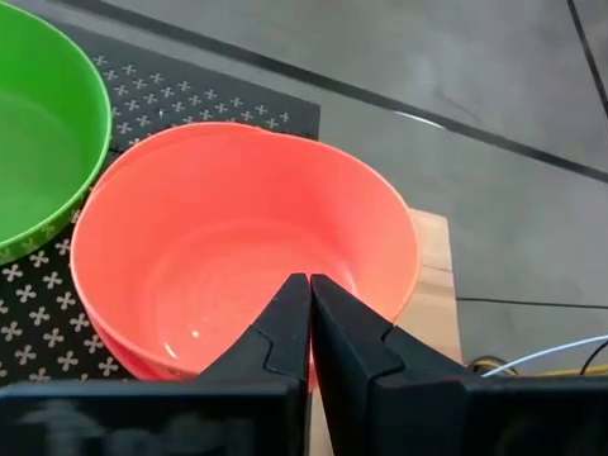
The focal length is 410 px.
- pixel 284,228 distance from viewpoint: 0.19m.
- distance camera to pixel 522,128: 2.17m.
- distant one of pixel 345,424, pixel 579,333: Pixel 579,333.
- depth of pixel 594,96: 2.56m.
- which farther pixel 224,171 or pixel 465,314: Pixel 465,314.
